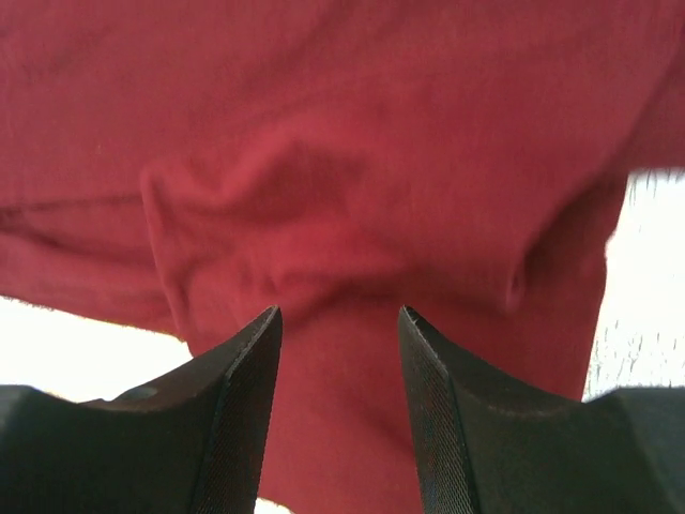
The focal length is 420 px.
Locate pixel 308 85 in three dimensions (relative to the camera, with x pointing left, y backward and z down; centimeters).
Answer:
(1.6, -19.3, -8.2)

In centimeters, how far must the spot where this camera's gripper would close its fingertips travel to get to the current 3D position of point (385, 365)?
6.1

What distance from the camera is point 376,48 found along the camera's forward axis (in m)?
0.17

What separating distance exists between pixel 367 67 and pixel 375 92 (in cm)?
1.2

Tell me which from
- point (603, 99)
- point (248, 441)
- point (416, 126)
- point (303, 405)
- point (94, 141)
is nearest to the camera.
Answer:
point (248, 441)

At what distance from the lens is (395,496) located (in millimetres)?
208

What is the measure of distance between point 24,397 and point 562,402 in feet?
0.24

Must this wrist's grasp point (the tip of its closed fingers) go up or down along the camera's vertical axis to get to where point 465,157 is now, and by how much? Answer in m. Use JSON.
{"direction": "up", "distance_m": 0.058}

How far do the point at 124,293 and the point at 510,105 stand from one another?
25.5cm

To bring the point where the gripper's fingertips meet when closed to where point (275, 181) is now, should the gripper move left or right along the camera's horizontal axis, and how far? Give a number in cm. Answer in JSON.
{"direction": "left", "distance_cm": 2.8}

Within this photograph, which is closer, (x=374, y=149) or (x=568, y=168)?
(x=568, y=168)

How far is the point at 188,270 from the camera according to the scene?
0.23m

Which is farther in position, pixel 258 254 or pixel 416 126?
pixel 258 254

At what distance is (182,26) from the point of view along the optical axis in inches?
8.80

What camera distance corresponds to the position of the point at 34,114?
30.7 centimetres

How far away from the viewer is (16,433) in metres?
0.04

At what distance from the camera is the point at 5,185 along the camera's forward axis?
1.113 feet

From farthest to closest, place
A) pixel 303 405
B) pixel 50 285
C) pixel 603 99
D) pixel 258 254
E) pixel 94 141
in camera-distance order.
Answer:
pixel 50 285 > pixel 94 141 > pixel 303 405 > pixel 258 254 > pixel 603 99

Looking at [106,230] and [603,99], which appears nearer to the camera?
[603,99]

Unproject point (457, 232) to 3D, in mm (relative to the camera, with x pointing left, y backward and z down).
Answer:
(-43, -157, -11)

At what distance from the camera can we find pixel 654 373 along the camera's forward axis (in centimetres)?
14.8

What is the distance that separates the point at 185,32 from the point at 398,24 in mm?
122

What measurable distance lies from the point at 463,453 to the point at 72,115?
326mm

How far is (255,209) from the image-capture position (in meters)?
0.20

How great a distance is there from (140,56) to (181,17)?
39mm

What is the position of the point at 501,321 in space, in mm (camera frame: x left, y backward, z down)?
(-64, -170, 24)

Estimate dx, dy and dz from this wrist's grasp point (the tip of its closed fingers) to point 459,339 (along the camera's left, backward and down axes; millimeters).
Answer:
(-51, -30, 14)
